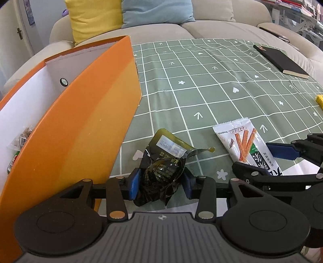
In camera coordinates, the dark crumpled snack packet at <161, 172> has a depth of 12.9 centimetres.
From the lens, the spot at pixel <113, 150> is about 18.0 centimetres away.
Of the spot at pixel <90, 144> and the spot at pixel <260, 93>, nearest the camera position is the spot at pixel <90, 144>.
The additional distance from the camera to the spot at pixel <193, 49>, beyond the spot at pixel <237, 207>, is 34.3 centimetres.
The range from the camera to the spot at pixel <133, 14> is 66.6 centimetres.
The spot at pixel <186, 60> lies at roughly 35.0 centimetres from the camera.
